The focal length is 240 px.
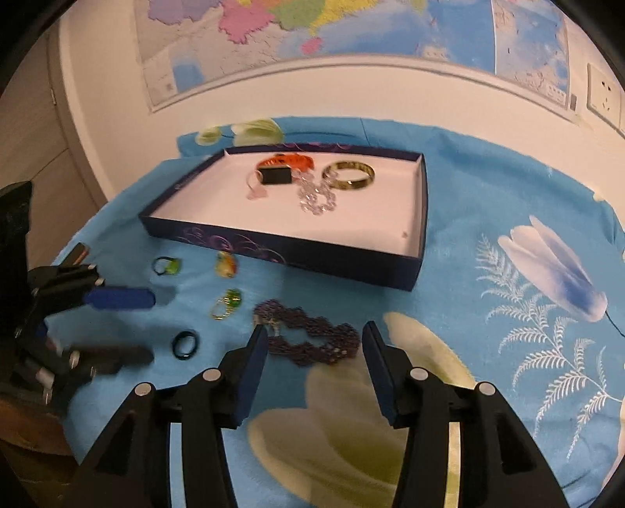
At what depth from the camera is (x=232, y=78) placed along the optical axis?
336 mm

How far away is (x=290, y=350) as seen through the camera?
0.138 m

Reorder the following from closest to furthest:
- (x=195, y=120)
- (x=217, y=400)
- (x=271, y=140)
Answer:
(x=217, y=400), (x=271, y=140), (x=195, y=120)

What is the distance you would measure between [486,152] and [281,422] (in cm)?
39.6

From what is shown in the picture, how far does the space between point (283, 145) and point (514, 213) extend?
31.1 centimetres

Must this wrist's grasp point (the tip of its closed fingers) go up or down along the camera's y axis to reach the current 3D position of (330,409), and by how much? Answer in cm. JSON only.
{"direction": "down", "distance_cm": 3.7}

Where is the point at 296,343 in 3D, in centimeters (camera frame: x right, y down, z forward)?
(-1.0, 4.4, 14.1)

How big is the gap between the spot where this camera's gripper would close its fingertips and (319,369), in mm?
20

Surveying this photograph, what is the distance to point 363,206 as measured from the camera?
225mm

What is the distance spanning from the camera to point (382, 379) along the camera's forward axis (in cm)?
8.4

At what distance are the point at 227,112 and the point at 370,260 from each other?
46.7cm

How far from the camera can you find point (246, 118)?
1.306 ft

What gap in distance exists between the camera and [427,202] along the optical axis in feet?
0.568

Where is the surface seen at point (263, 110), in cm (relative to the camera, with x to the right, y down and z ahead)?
(-9.5, -30.3, 37.3)

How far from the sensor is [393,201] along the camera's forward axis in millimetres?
227

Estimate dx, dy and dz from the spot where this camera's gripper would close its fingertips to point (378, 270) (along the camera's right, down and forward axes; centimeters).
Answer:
(4.0, -3.7, 2.1)

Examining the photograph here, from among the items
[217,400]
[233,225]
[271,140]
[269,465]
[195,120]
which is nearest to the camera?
[217,400]

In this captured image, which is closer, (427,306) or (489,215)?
(427,306)

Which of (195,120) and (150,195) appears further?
(195,120)

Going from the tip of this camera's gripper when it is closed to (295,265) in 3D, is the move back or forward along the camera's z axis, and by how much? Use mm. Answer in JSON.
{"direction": "forward", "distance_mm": 50}

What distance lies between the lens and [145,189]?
363 millimetres

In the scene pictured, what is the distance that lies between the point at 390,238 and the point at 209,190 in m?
0.241

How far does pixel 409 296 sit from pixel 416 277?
0.017 meters

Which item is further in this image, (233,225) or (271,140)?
(271,140)

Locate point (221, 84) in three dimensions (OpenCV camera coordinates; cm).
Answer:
(-18.7, -37.8, 35.2)

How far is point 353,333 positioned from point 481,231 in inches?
6.29

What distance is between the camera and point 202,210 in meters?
0.258
